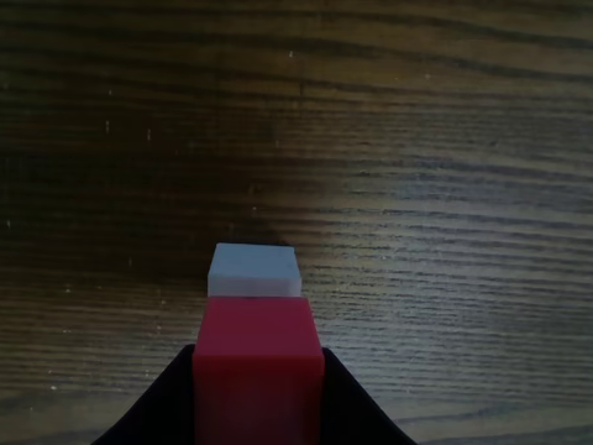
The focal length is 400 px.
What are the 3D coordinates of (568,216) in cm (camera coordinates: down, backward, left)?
(-0.2, -14.2, -8.9)

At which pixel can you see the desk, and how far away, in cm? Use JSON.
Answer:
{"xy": [483, 147], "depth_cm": 13.3}

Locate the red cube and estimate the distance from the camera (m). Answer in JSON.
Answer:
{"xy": [260, 380], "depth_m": 0.078}

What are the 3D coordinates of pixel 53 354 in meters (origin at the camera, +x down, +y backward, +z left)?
(0.048, -0.137, 0.089)

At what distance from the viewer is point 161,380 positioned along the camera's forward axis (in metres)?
0.08

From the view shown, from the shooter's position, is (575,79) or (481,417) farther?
(481,417)

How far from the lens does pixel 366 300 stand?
0.14 metres

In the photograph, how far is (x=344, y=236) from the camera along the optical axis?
0.14 meters

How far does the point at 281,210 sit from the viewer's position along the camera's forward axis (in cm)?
13.2

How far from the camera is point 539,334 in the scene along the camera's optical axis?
154 mm

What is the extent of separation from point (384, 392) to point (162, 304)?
0.09 m

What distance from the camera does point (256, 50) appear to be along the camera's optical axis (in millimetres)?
118

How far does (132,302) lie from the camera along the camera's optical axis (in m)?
0.14

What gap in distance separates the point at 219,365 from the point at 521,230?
0.11 meters

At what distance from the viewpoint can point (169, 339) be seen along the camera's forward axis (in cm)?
14.0

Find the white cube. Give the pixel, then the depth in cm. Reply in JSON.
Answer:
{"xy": [255, 268], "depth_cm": 11.7}

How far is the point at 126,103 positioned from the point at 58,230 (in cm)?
4.8

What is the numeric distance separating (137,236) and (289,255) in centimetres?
5.1

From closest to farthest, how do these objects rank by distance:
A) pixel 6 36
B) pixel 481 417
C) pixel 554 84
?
pixel 6 36
pixel 554 84
pixel 481 417
